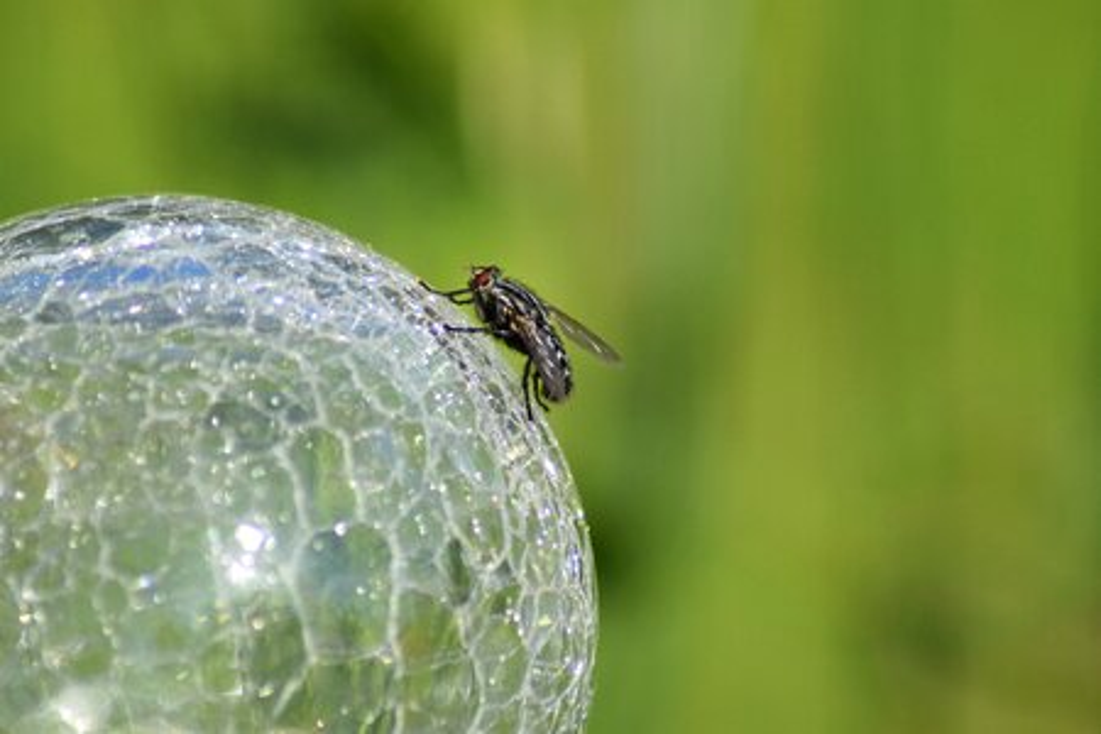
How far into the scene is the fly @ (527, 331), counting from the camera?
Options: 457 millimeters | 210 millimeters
210 millimeters
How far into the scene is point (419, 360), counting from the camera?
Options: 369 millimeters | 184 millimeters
184 millimeters
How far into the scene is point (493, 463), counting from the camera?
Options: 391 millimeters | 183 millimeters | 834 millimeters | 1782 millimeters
183 millimeters
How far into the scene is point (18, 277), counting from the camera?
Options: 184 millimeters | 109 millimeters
184 millimeters
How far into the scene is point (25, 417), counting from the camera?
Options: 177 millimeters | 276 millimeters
177 millimeters
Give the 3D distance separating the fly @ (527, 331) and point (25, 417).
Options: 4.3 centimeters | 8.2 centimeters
4.3 centimeters
